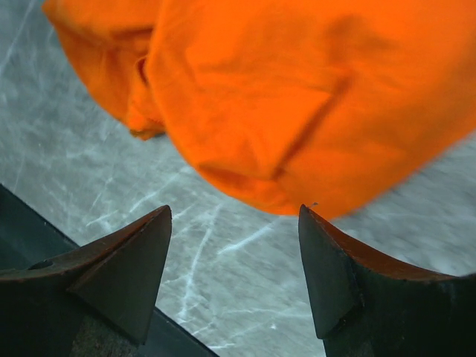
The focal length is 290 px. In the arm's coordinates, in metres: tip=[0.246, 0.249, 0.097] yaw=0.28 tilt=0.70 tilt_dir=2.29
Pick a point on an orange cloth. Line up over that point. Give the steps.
Orange cloth: at (306, 102)
Spot straight below the gripper: (266, 182)
Error right in the picture ~ 0.028 m
Error up in the picture ~ 0.055 m
Picture right, in the arm's axes = (cos(yaw), sin(yaw)) = (cos(0.28), sin(0.28)) = (0.961, 0.276)
Picture up, in the arm's axes = (-sin(yaw), cos(yaw)) = (-0.276, 0.961)
Move = error right * picture right + error up * picture up = 0.028 * (0.961, 0.276) + 0.055 * (-0.276, 0.961) = (0.012, 0.061) m
New position = tip + move = (0.246, 0.249) + (0.012, 0.061) = (0.258, 0.310) m
Length of the move = sqrt(0.012**2 + 0.061**2) = 0.062 m
Lined up before the move (within 0.02 m)? 0.062 >= 0.02, so no
